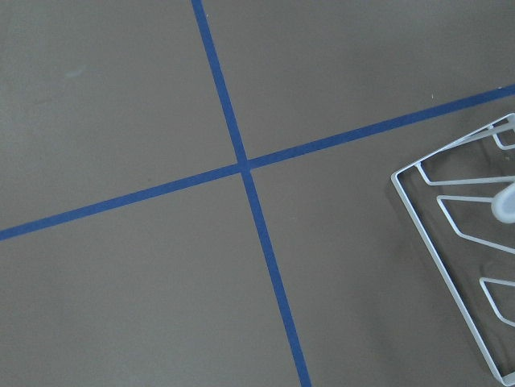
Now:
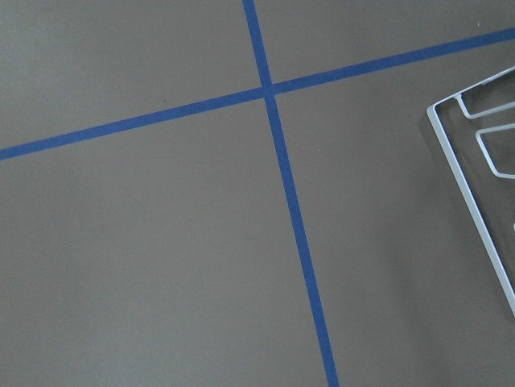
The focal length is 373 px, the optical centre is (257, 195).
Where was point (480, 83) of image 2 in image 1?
[438, 151]
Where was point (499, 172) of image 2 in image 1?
[462, 232]
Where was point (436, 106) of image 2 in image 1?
[399, 174]
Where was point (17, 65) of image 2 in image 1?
[12, 153]
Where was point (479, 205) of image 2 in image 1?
[446, 263]
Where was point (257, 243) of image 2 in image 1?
[241, 309]
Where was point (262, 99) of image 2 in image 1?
[239, 174]
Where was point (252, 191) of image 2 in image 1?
[234, 260]
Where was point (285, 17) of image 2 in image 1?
[256, 99]
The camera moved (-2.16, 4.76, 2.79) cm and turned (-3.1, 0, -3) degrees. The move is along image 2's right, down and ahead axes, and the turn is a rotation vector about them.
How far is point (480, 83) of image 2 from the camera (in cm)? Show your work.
In image 1: (438, 151)
Lens distortion: small
Corrected for the turn = (438, 151) rotated by (3.1, 0, 3) degrees = (442, 140)
Shift in y = 140 - 83 = 57 px
Pixels from centre = 140 - 195 = -55 px
Depth = (focal length * move down - pixels from centre * move ahead) / shift = (373 * 4.76 - (-55) * 2.79) / 57 = (1775.48 - (-153.45)) / 57 = 1928.93 / 57 = 33.8 cm
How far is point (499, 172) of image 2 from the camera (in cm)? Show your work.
In image 1: (462, 232)
Lens distortion: small
Corrected for the turn = (462, 232) rotated by (3.1, 0, 3) degrees = (459, 222)
Shift in y = 222 - 172 = 50 px
Pixels from centre = 222 - 195 = 27 px
Depth = (focal length * move down - pixels from centre * move ahead) / shift = (373 * 4.76 - 27 * 2.79) / 50 = (1775.48 - 75.33) / 50 = 1700.15 / 50 = 34.0 cm
